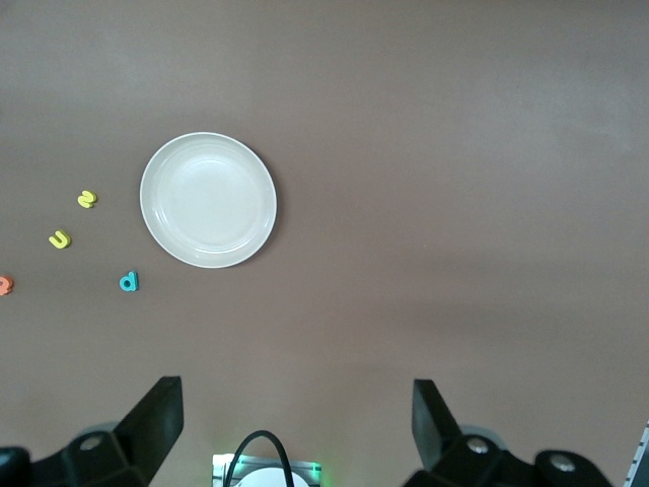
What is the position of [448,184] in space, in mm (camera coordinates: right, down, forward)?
(184, -92, 594)

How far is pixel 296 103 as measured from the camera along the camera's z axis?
56.4 cm

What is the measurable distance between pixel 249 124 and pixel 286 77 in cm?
8.4

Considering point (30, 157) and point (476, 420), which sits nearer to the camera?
point (30, 157)

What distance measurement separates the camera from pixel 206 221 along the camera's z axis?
1.968 ft

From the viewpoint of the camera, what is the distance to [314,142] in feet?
1.89

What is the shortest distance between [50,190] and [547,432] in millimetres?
924

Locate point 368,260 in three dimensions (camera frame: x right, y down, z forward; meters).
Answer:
(0.065, 0.024, 0.621)

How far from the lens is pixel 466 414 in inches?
27.09

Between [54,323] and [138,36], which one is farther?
[54,323]

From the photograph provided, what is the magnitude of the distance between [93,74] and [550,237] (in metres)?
0.72

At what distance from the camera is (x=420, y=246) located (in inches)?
24.25

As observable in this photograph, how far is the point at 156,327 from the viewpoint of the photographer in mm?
645

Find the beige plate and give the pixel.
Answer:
(208,199)

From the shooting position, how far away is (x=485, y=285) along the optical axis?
63.3 centimetres

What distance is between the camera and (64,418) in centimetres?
68.4

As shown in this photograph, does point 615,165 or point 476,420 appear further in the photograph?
point 476,420

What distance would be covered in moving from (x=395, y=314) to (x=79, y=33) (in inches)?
24.36
